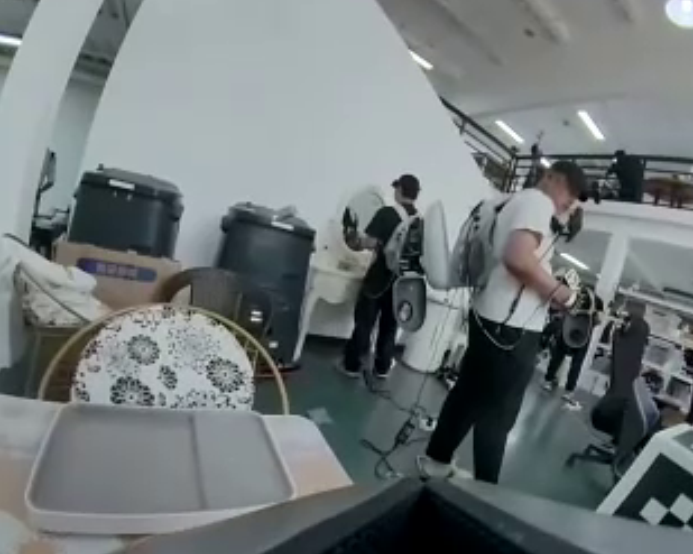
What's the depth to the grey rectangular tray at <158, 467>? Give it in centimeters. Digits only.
37
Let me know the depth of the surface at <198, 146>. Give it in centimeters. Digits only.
229
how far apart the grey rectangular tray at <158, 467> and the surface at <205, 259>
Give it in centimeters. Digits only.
225
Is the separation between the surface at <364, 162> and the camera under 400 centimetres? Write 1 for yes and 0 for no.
1
